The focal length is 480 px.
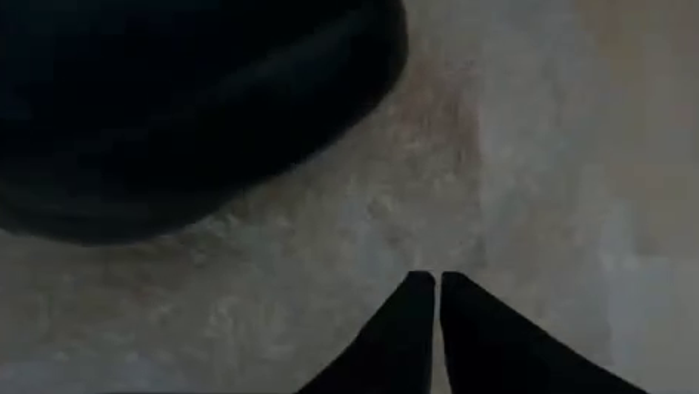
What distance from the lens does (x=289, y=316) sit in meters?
0.167

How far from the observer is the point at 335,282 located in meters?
0.171

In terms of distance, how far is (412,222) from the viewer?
0.177 metres

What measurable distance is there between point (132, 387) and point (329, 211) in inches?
3.45

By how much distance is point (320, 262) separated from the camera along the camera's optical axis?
17.3 cm

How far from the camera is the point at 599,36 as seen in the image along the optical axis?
0.648ft

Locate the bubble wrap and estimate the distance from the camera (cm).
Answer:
(533,193), 18.0 cm

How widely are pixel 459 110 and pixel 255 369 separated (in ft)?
0.401

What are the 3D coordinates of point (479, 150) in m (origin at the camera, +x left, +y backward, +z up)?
(-0.051, -0.184, 0.018)

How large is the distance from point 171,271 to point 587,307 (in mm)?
150

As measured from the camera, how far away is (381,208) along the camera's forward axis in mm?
178

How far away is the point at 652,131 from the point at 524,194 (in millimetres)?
63

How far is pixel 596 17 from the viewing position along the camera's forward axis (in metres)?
0.200

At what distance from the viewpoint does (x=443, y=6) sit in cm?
20.1

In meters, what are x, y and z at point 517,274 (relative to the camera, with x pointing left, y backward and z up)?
(-0.062, -0.171, -0.029)

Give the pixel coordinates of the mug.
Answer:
(134,73)
